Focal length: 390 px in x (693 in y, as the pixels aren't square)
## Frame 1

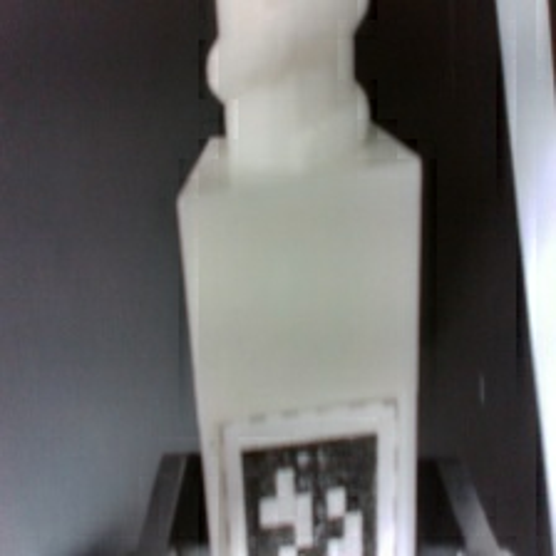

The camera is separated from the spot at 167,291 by 9.1 centimetres.
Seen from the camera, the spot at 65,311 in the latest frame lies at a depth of 9.0 centimetres.
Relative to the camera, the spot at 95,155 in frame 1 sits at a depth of 8.4 centimetres.
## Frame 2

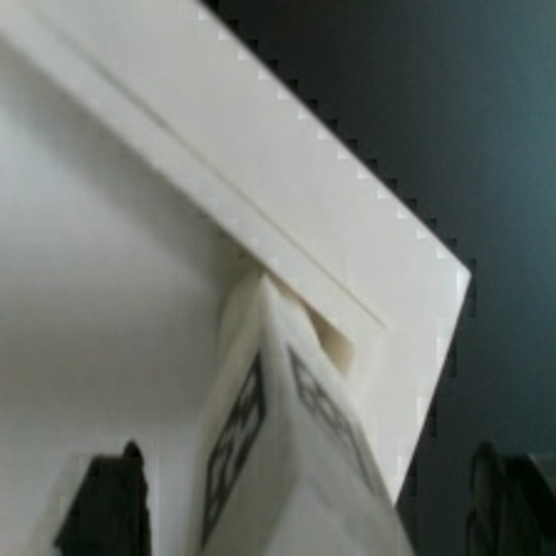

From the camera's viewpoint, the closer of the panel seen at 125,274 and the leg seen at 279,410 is the leg.
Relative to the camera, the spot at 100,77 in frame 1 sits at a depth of 8.2 centimetres.
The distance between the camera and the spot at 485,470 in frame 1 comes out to 10.6 centimetres.
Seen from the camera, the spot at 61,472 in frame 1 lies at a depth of 9.8 centimetres.
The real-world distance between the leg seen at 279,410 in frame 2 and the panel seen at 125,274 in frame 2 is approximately 8.5 centimetres.
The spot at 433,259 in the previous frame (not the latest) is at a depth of 9.5 centimetres.
